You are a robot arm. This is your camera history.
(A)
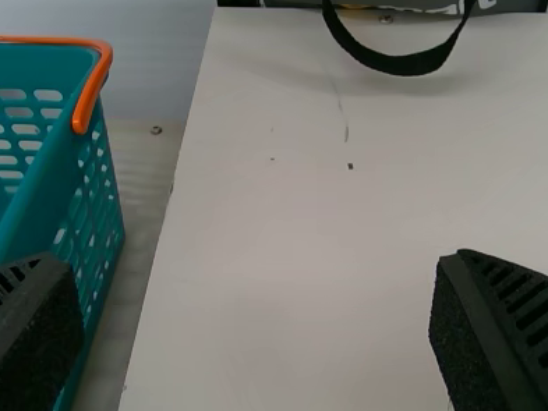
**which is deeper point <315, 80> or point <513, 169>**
Point <315, 80>, I'd say.

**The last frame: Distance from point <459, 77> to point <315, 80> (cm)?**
~12.5cm

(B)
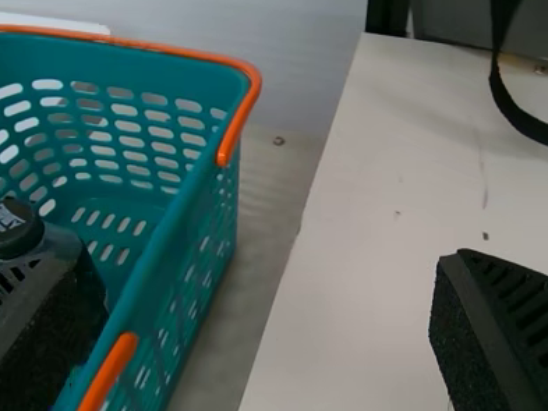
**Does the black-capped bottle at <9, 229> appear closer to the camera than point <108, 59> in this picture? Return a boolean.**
True

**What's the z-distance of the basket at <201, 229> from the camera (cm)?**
Around 37.5cm.

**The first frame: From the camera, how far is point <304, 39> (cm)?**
The depth is 51.0cm.

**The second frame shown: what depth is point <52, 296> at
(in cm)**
About 10.4cm.

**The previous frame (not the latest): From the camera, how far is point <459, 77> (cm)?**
Approximately 46.8cm.

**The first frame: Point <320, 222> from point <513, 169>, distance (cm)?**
I get 15.2cm.

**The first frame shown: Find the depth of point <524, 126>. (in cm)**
About 42.3cm from the camera.

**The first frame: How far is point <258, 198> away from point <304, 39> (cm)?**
Roughly 20.1cm.

